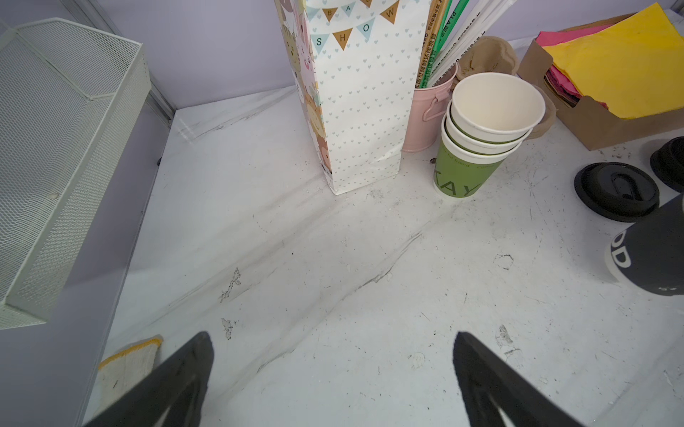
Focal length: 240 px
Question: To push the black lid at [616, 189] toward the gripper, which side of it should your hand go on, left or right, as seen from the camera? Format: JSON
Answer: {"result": "right"}

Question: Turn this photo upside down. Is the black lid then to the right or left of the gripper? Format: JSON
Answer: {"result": "left"}

